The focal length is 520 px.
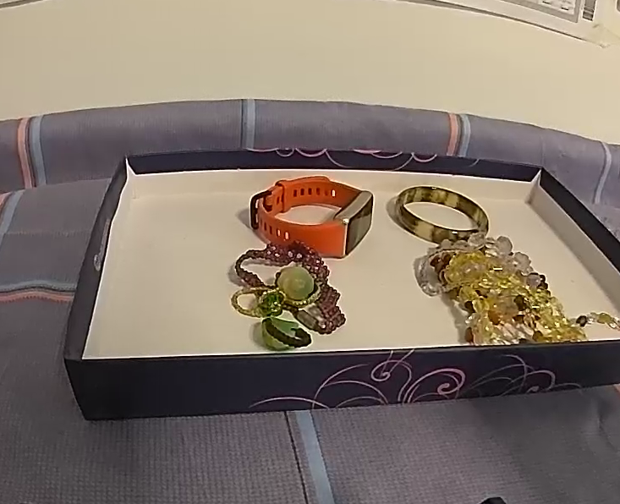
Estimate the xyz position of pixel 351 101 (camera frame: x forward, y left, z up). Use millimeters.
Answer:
(408, -34, 123)

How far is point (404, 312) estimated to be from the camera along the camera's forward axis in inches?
9.76

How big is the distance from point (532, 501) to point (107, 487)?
0.503ft

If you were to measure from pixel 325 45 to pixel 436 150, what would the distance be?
12.0cm

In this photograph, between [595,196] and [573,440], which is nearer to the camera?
[573,440]

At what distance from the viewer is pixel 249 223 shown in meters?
0.30

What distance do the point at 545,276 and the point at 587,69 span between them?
255 mm

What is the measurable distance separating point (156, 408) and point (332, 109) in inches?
11.20

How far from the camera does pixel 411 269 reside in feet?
0.92

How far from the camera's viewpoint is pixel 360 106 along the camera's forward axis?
1.315ft

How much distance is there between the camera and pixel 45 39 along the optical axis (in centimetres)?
33.7

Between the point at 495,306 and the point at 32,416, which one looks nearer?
the point at 32,416

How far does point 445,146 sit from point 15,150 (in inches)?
13.16

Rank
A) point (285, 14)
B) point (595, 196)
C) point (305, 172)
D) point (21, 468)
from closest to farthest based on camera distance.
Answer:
point (21, 468)
point (305, 172)
point (285, 14)
point (595, 196)

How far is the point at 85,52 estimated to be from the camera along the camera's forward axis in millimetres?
349

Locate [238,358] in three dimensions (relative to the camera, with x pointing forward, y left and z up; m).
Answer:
(0.170, 0.024, -0.035)

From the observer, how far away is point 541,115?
0.44m

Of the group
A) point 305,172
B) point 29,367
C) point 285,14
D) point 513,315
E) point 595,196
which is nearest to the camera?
point 29,367

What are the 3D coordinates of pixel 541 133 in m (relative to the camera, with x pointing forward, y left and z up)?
(0.430, -0.207, 0.114)

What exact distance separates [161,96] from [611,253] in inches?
13.12

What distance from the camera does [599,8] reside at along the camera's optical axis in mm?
388

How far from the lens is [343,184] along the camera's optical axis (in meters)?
0.32

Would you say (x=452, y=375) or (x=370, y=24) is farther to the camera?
(x=370, y=24)
